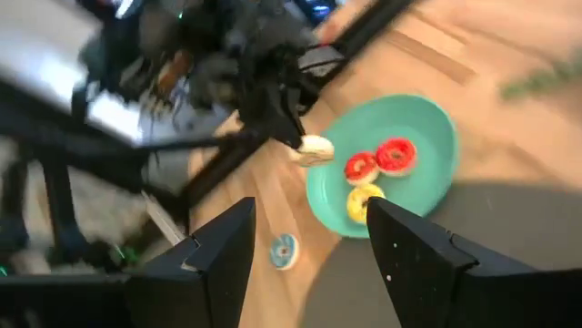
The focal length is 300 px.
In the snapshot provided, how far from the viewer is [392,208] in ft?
0.31

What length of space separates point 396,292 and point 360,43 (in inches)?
19.64

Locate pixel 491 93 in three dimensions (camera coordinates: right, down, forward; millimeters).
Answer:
(231, -78, 333)

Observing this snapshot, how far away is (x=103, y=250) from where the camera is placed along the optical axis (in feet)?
2.16

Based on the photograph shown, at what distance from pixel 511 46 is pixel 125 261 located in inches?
32.55

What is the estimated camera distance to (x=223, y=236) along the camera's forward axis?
7.3 cm

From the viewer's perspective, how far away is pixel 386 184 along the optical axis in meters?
0.36

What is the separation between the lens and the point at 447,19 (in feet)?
1.40

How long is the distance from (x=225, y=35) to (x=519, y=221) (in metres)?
0.35

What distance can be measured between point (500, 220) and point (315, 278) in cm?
21.0

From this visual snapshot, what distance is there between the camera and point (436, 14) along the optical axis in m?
0.45

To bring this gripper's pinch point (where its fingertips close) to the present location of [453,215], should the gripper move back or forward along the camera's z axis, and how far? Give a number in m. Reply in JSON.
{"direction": "forward", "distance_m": 0.189}

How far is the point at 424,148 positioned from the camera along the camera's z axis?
0.34 m

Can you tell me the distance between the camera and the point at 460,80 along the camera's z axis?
36.7cm

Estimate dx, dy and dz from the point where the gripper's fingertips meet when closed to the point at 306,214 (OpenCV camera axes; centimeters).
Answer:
(1.4, 5.7, 31.8)

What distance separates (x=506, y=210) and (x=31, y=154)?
0.63 meters

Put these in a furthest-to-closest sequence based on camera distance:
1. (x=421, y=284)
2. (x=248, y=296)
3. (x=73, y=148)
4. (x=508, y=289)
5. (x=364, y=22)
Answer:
(x=364, y=22), (x=73, y=148), (x=248, y=296), (x=421, y=284), (x=508, y=289)

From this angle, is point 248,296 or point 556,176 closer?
point 556,176

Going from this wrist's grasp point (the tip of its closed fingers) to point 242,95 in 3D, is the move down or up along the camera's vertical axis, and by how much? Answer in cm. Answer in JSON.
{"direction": "up", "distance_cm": 9.2}

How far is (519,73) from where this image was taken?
1.061 feet

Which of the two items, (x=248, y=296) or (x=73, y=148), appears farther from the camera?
(x=73, y=148)

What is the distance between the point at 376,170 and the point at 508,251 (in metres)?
0.15

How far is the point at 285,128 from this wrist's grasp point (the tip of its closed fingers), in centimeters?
22.9

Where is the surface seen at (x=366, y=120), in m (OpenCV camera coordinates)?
(0.109, -0.058, 0.412)

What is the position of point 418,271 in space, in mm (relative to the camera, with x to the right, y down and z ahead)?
(33, 28, 75)

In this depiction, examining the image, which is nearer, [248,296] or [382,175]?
[382,175]

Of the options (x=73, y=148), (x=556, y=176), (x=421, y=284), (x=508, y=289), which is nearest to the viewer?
(x=508, y=289)
